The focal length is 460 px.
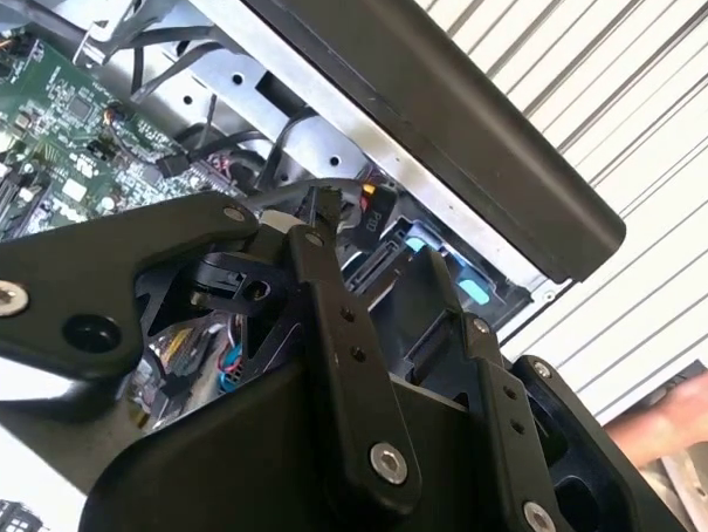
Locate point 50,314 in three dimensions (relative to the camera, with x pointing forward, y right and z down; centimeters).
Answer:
(6.2, -4.1, 0.7)

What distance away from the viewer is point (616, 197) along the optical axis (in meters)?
0.356

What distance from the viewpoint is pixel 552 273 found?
0.631 feet

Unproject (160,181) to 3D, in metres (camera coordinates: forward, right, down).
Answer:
(0.321, -0.135, -0.059)

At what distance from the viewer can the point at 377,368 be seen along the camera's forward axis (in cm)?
8.1

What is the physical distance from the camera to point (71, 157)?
1.023 feet

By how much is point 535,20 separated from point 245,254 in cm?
29.3

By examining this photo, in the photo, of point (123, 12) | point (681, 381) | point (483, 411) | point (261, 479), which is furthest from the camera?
point (681, 381)

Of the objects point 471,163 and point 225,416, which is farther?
point 471,163

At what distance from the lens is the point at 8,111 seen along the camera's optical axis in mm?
299

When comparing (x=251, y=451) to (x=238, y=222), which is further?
(x=238, y=222)

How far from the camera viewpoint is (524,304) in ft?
0.666

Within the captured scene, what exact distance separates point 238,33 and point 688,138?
34.2 cm

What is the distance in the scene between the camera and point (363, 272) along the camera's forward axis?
21.2cm

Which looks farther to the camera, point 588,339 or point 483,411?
point 588,339

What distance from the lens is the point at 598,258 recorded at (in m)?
0.189

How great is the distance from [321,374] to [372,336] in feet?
0.049

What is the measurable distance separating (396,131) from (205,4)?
0.246 feet

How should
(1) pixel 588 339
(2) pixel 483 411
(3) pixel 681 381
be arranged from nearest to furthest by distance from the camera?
(2) pixel 483 411, (1) pixel 588 339, (3) pixel 681 381

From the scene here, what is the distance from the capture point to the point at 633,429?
0.596 meters

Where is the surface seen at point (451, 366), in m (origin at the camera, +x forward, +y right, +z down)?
(0.109, 0.023, 0.024)

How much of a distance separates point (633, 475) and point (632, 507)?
0.035ft

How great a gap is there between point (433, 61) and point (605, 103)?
23.2 centimetres
